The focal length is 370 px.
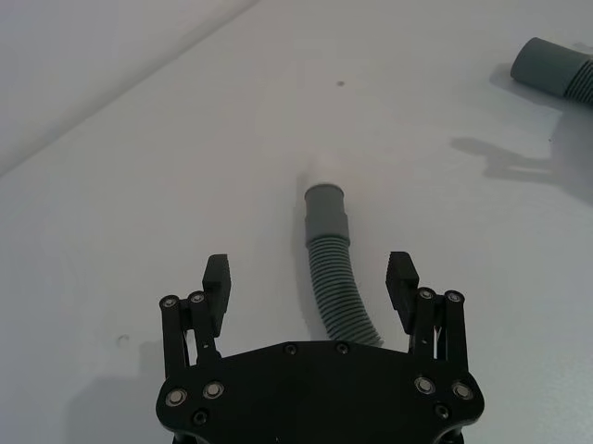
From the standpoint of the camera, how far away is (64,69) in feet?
0.897

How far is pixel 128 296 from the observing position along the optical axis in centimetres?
20.6

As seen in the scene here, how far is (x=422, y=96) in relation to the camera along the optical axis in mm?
263

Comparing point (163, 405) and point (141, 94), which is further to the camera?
point (141, 94)

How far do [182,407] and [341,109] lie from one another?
0.721ft

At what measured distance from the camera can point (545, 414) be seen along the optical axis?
0.162 meters

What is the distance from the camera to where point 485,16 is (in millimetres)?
308

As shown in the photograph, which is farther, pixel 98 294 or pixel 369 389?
pixel 98 294

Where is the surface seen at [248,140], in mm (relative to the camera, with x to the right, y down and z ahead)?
(-33, -58, 256)

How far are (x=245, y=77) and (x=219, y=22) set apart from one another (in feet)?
0.295

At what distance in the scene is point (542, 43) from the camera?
0.833 ft

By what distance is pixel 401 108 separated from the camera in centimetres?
25.9

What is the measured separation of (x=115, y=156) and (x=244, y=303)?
0.493 ft

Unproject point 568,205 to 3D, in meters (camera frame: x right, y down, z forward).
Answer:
(0.162, -0.010, 0.215)

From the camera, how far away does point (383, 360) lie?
0.346 feet

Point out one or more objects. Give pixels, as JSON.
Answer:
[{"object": "smooth grey cuff", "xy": [324, 208]}]

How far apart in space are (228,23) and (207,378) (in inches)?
12.60
